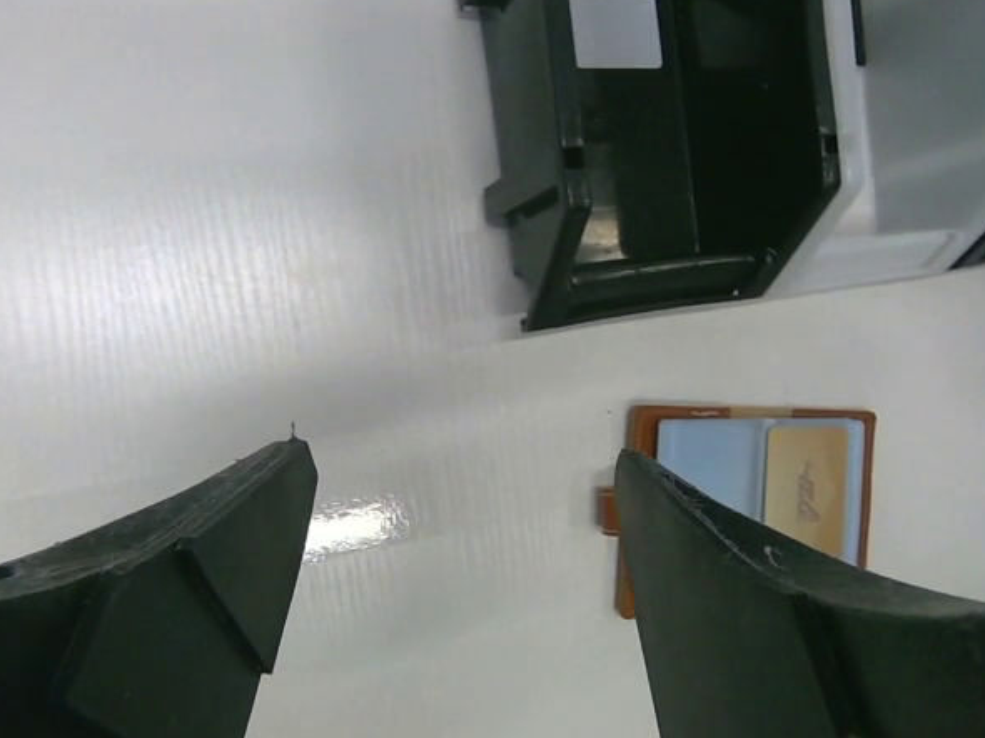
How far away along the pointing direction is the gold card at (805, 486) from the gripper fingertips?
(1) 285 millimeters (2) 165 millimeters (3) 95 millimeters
3
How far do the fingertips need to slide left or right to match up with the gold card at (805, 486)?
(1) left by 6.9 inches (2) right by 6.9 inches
2
